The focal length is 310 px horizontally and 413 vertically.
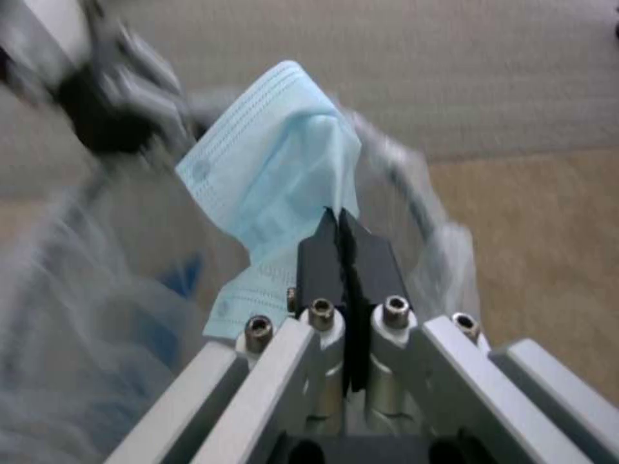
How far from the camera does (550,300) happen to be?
59.9 centimetres

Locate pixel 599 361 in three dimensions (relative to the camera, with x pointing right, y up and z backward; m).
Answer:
(0.502, -0.170, -0.533)

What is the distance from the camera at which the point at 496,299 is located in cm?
59.9

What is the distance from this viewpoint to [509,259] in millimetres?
651

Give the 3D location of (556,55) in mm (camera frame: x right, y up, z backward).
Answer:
(950, 506, -1183)

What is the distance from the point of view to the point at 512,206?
2.417ft

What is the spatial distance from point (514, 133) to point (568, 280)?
1.335 ft

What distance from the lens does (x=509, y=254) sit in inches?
25.97

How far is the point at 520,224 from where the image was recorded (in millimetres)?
706

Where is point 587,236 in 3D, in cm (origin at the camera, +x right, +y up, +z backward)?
(62.1, -1.0, -68.8)

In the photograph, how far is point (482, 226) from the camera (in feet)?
2.30

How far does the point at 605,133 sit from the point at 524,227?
49.0 cm

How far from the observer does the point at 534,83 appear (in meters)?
1.06

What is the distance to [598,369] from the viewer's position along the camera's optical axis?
0.53 meters

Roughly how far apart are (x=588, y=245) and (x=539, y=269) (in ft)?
0.48

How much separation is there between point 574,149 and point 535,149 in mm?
115
